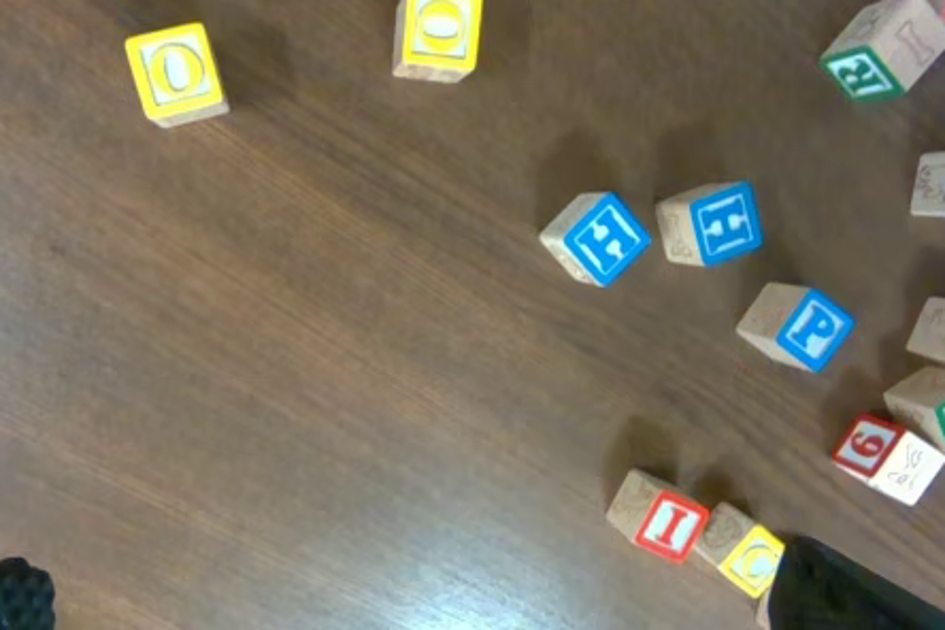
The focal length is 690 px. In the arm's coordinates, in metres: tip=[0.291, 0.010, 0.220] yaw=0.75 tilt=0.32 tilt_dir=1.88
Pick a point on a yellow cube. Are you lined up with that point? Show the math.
Yellow cube: pixel (173, 69)
Spot straight below the gripper: (319, 339)
Offset right in the picture ≈ -0.056 m
Offset up in the picture ≈ 0.110 m
Picture right, in the arm's axes = (cos(yaw), sin(yaw)) = (cos(0.75), sin(0.75)) = (0.732, 0.682)
Picture up, in the arm's axes = (-sin(yaw), cos(yaw)) = (-0.682, 0.732)
Move = offset right · picture right + offset up · picture up = -0.056 · (0.732, 0.682) + 0.110 · (-0.682, 0.732) = (-0.116, 0.042) m
Goal = tip + move = (0.291, 0.010) + (-0.116, 0.042) = (0.175, 0.052) m
Length of the move = √((-0.116)² + 0.042²) = 0.123 m
Lined up (within 0.02 m)? 0.123 ≥ 0.02, so no
